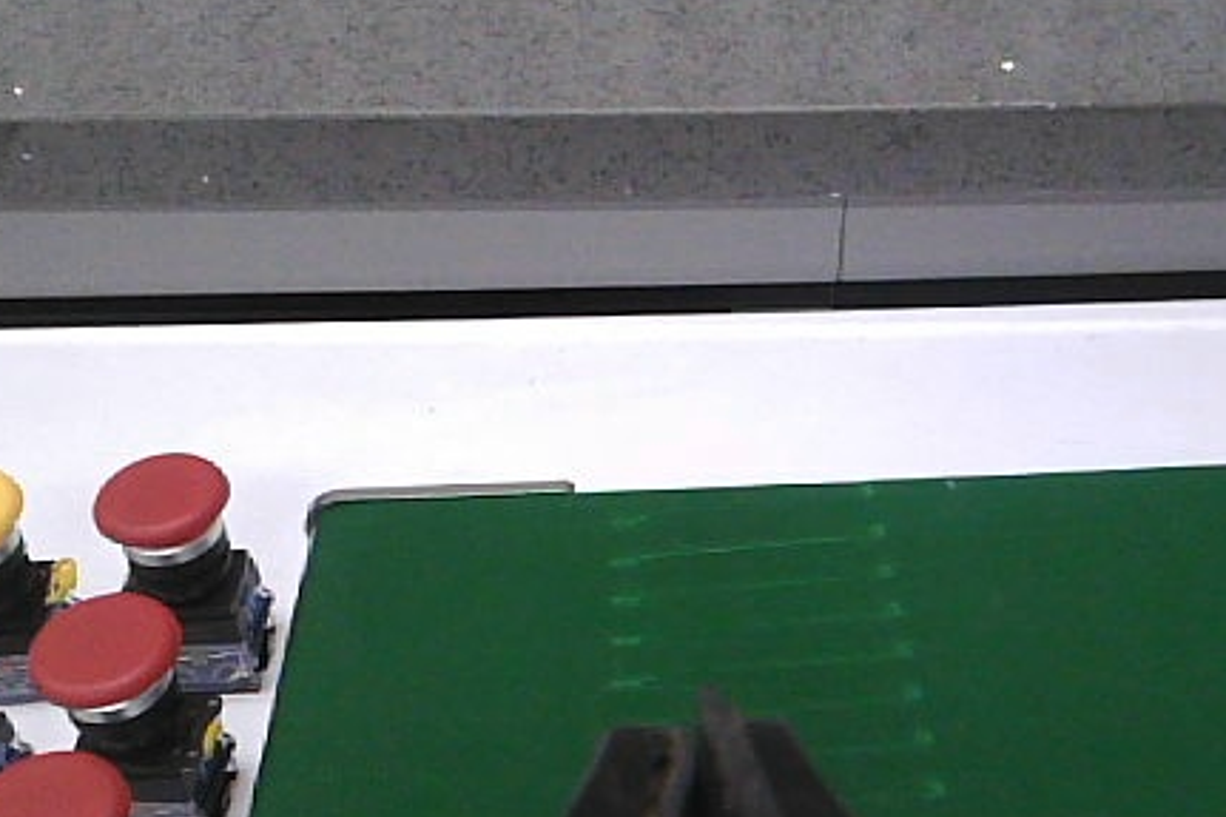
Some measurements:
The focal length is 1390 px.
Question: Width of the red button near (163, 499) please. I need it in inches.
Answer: 1.5

